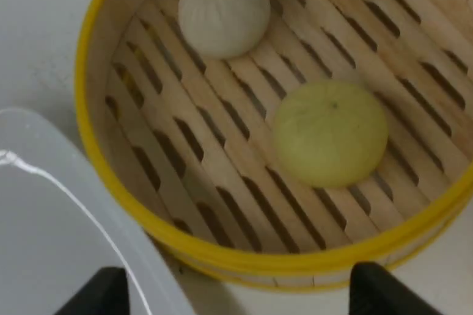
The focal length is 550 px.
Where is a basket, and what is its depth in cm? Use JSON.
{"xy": [301, 256], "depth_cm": 23.6}
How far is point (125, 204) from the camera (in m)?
0.261
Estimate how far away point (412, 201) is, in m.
0.272
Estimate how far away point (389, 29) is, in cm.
31.7
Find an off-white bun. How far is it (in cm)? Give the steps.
Location: (224, 11)
Edge pixels: (178, 11), (271, 11)
Apparent span = 271 - 178 = 93 px
True span: about 5.2 cm
Depth = focal length * true span / apparent span = 550 * 5.2 / 93 = 30.8 cm
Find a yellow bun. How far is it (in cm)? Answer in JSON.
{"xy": [329, 132], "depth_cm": 26.3}
